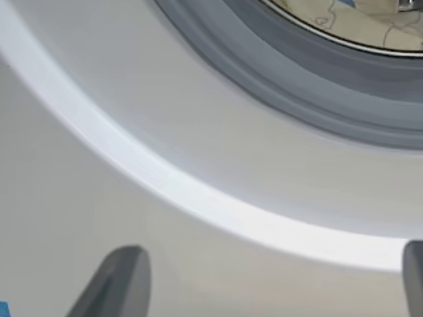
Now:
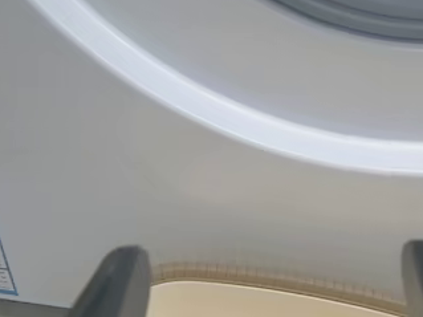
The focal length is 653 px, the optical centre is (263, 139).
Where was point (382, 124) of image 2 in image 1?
[388, 224]
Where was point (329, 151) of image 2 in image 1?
[338, 251]
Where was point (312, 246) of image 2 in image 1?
out of view
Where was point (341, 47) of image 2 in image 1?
[349, 155]
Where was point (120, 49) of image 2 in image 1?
[139, 158]
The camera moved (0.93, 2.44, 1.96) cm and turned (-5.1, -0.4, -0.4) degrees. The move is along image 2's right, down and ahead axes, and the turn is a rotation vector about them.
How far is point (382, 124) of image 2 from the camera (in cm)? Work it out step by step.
Same point in image 1: (388, 224)
Lens distortion: small
Corrected for the turn = (388, 224) rotated by (5.1, 0.4, 0.4) degrees = (391, 166)
Disparity in y = 166 - 124 = 42 px
Pixels from centre = 166 - 139 = 27 px
Depth = (focal length * move down - pixels from centre * move ahead) / disparity = (653 * 2.44 - 27 * 1.96) / 42 = (1593.32 - 52.92) / 42 = 1540.4 / 42 = 36.7 cm
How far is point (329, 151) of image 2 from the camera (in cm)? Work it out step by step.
Same point in image 1: (338, 251)
Lens distortion: small
Corrected for the turn = (338, 251) rotated by (5.1, 0.4, 0.4) degrees = (341, 193)
Disparity in y = 193 - 151 = 42 px
Pixels from centre = 193 - 139 = 54 px
Depth = (focal length * move down - pixels from centre * move ahead) / disparity = (653 * 2.44 - 54 * 1.96) / 42 = (1593.32 - 105.84) / 42 = 1487.48 / 42 = 35.4 cm
